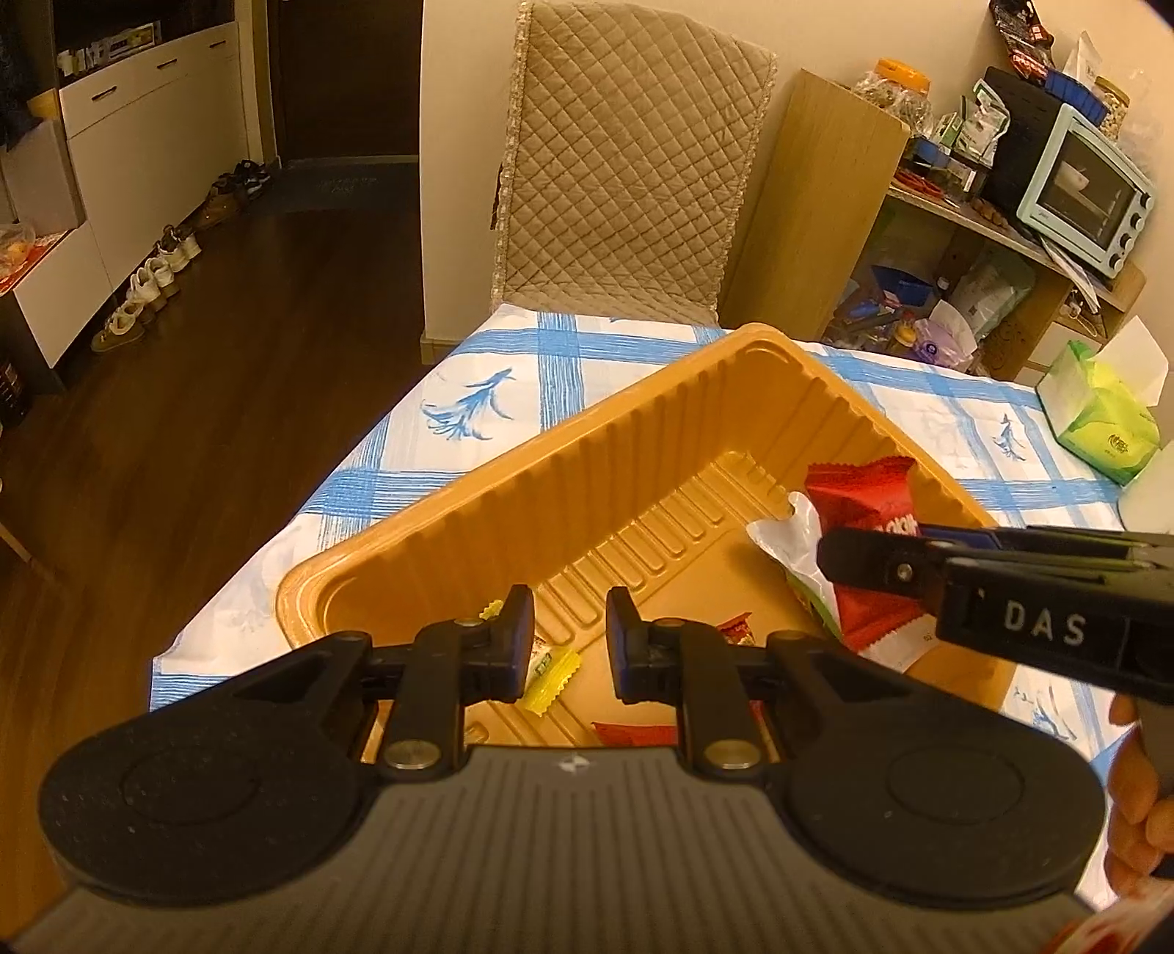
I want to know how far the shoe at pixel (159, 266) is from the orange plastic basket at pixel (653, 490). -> Just about 2.093 m.
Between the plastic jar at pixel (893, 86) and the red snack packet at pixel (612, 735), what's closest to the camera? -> The red snack packet, by the look of it.
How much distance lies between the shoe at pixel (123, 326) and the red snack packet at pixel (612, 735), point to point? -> 1.945 m or so.
